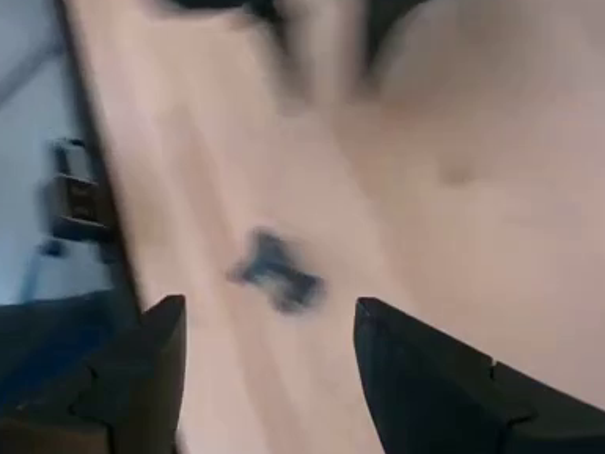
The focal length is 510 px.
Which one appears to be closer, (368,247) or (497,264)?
(497,264)

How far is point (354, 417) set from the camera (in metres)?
0.305

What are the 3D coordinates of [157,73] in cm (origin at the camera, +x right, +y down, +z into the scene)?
(-12.2, -13.0, 41.7)

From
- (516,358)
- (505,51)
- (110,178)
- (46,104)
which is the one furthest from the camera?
(46,104)

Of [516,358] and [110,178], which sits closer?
[516,358]

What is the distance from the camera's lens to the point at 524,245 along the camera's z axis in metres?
0.285

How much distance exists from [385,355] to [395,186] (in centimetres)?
23.5

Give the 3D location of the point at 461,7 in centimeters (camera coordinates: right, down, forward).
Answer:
(9.3, -13.1, 32.0)

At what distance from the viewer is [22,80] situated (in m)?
0.489

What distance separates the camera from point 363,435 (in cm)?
30.1

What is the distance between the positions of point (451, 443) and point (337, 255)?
0.830 feet

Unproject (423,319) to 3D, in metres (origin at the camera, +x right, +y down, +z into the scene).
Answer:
(0.066, 0.052, 0.299)

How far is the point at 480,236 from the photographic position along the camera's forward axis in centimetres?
29.4

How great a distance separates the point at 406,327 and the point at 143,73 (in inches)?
15.54

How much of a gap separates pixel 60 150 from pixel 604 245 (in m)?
0.409

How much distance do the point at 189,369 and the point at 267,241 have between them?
109 millimetres

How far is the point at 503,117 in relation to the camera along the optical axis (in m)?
0.300

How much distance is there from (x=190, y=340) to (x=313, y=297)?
99 mm

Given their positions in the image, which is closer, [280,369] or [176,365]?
[176,365]

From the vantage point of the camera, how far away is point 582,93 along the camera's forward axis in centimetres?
28.7

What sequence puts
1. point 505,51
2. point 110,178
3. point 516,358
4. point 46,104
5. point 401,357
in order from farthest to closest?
point 46,104, point 110,178, point 505,51, point 516,358, point 401,357

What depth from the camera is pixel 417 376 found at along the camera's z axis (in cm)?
8.1

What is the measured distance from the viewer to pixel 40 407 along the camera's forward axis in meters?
0.057
